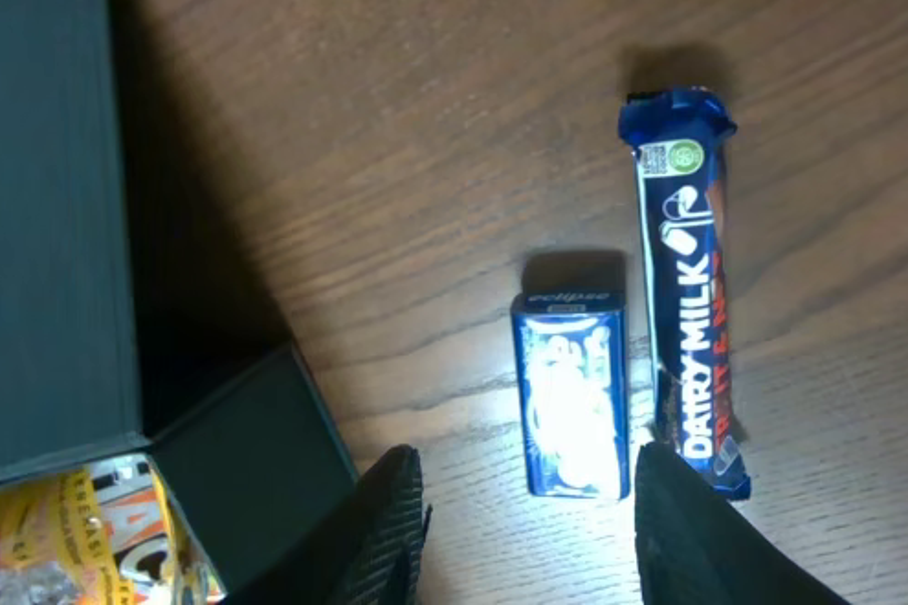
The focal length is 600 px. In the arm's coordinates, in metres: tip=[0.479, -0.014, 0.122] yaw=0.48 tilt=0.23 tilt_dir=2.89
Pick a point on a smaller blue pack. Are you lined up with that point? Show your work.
Smaller blue pack: pixel (569, 323)
Where the gripper would land: (583, 272)
Error right in the image ≈ -0.003 m
Error up in the image ≈ -0.012 m
Image right, in the arm's axes = (cos(yaw), sin(yaw)) = (cos(0.48), sin(0.48)) = (0.887, 0.462)
Image up, in the arm's axes = (-sin(yaw), cos(yaw)) = (-0.462, 0.887)
Move = error right × image right + error up × image up = -0.003 × (0.887, 0.462) + (-0.012) × (-0.462, 0.887) = (0.003, -0.012) m
Target = tip + move = (0.479, -0.014) + (0.003, -0.012) = (0.482, -0.026) m
Length of the move = √(0.003² + (-0.012)²) = 0.012 m
Lined up (within 0.02 m)? 0.012 < 0.02, so yes
